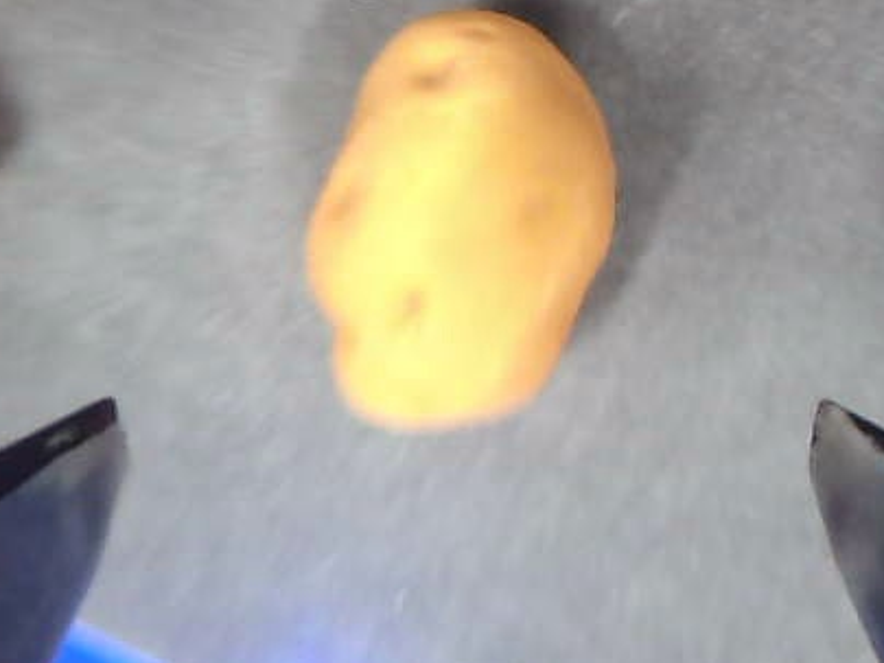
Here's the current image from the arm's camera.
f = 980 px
> Guess the length of the potato at (462, 222). Tell me briefly.
9.2 cm or so.
> The potato at (462, 222) width? Tell me briefly.
6.1 cm wide.
